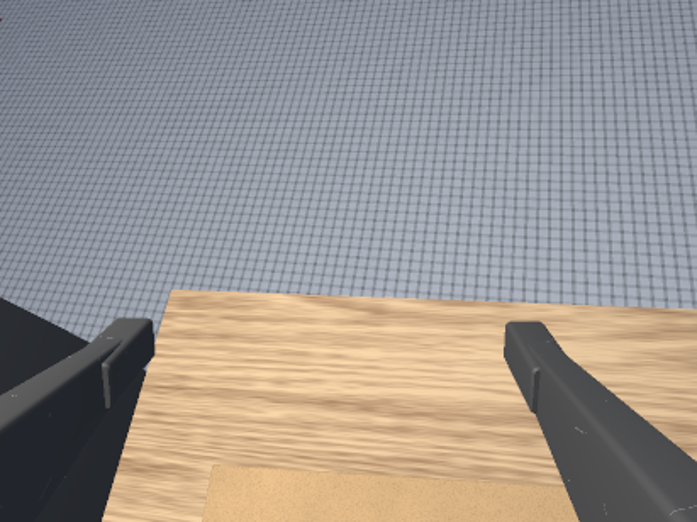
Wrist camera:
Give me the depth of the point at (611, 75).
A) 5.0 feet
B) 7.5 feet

A) 5.0 feet

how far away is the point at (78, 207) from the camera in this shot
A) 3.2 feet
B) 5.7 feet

B) 5.7 feet

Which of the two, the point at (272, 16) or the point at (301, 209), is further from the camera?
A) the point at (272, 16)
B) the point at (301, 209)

A) the point at (272, 16)

